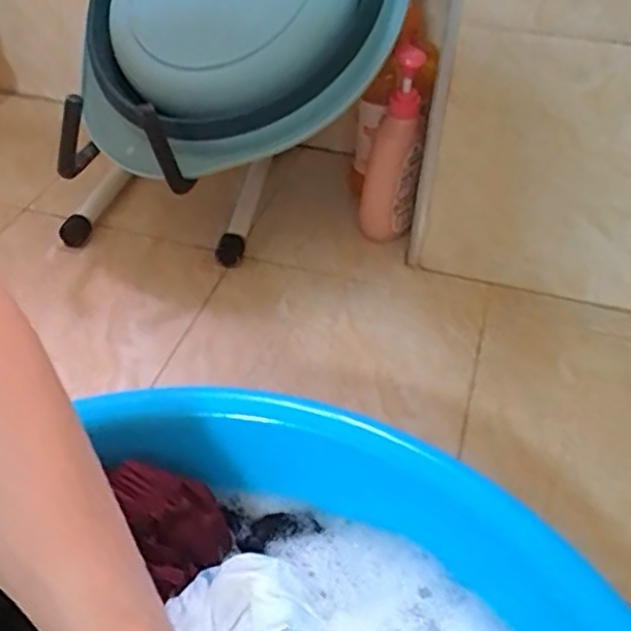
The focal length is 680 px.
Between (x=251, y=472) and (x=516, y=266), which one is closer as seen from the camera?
(x=251, y=472)

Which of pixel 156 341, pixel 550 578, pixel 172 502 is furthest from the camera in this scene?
pixel 156 341

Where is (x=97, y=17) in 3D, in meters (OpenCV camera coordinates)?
(-0.243, -0.333, 0.736)

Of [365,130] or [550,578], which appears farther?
[365,130]

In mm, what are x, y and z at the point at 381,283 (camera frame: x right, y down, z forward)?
(75, -37, 781)

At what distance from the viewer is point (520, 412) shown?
2.123ft

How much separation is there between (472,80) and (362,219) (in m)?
0.25

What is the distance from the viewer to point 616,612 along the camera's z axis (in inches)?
13.45

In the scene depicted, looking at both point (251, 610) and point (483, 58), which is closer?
point (251, 610)

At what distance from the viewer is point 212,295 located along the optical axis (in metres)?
0.76

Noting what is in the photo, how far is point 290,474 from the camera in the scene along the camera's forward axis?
438mm

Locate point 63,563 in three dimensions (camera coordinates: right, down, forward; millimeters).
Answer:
(-103, 101, 275)

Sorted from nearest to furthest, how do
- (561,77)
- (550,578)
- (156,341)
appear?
(550,578)
(561,77)
(156,341)

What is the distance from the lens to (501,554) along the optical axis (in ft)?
1.26

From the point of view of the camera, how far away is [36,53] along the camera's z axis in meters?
1.03

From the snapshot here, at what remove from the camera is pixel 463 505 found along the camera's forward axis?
0.40 meters

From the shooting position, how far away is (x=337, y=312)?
2.413 ft

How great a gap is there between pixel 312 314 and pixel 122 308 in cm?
20.8

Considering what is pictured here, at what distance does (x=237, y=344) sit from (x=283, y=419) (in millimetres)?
285

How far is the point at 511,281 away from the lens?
30.37 inches

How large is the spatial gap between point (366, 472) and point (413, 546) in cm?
5.2

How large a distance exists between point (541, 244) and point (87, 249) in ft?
1.73

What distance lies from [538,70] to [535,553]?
43.3 centimetres
